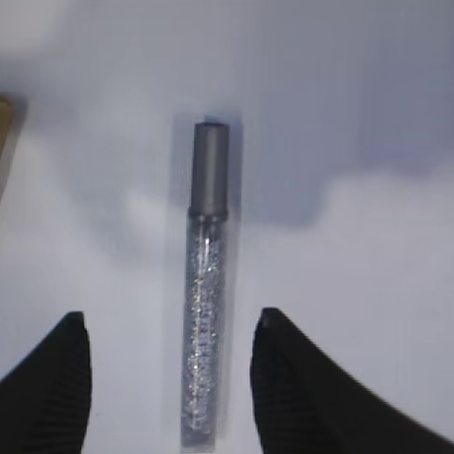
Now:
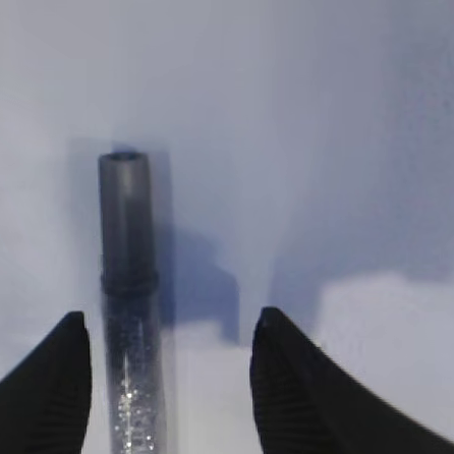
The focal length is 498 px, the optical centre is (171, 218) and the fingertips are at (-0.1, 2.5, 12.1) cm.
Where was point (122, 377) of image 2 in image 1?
[196, 278]
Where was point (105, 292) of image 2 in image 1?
[191, 218]
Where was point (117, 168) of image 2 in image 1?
[207, 132]
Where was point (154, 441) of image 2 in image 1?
[216, 331]
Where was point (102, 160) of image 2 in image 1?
[197, 125]
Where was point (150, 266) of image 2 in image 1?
[223, 202]
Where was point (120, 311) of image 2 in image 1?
[199, 233]
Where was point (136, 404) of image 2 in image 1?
[205, 301]
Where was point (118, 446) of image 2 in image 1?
[188, 333]
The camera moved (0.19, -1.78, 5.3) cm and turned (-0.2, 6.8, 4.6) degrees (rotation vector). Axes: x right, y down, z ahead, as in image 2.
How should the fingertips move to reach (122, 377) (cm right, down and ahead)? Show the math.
Match in image 1: (196, 278)
Lens distortion: small
Without the rotation = (196, 278) rotated by (0.2, -6.8, -4.6) degrees = (142, 276)
Disparity in y = 276 - 377 = -101 px
Pixels from centre = 276 - 218 = 58 px
Depth = (focal length * move down - pixels from centre * move ahead) / disparity = (498 * (-1.78) - 58 * 5.3) / (-101) = (-886.44 - 307.4) / (-101) = -1193.84 / (-101) = 11.8 cm
Right of the camera = (x - centre x) * depth / focal length = (122 - 171) * 11.8 / 498 = -1.2 cm
Down from the camera = (y - centre y) * depth / focal length = (377 - 218) * 11.8 / 498 = 3.8 cm
From the fingertips = (right, down, depth) - fingertips = (-1.2, 3.8, 11.8) - (-0.1, 2.5, 12.1) = (-1.1, 1.3, -0.3) cm
Between the fingers? yes
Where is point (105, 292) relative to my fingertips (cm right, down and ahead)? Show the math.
Match in image 1: (191, 218)
Lens distortion: small
Without the rotation = (191, 218) rotated by (0.2, -6.8, -4.6) degrees = (132, 217)
Disparity in y = 217 - 292 = -75 px
Pixels from centre = 217 - 218 = -1 px
Depth = (focal length * move down - pixels from centre * move ahead) / disparity = (498 * (-1.78) - (-1) * 5.3) / (-75) = (-886.44 - (-5.3)) / (-75) = -881.14 / (-75) = 11.7 cm
Right of the camera = (x - centre x) * depth / focal length = (105 - 171) * 11.7 / 498 = -1.6 cm
Down from the camera = (y - centre y) * depth / focal length = (292 - 218) * 11.7 / 498 = 1.7 cm
From the fingertips = (right, down, depth) - fingertips = (-1.6, 1.7, 11.7) - (-0.1, 2.5, 12.1) = (-1.5, -0.8, -0.4) cm
Between the fingers? yes
